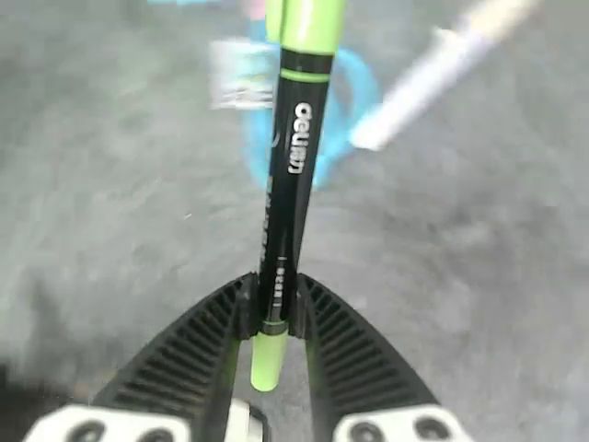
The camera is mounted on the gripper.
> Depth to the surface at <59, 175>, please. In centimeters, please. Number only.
20.8
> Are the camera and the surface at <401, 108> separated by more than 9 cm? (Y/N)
Y
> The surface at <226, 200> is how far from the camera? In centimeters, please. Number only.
21.7
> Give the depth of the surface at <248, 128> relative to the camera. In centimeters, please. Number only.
21.1
